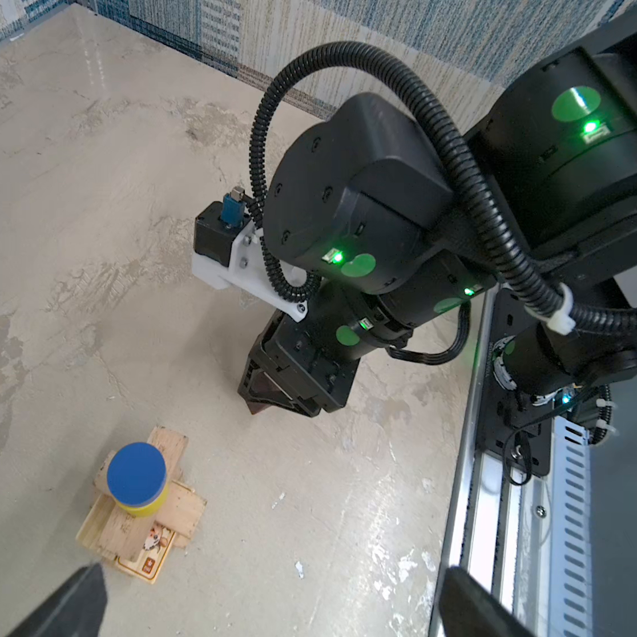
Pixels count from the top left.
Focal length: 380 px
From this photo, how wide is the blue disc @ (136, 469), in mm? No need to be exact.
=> 31mm wide.
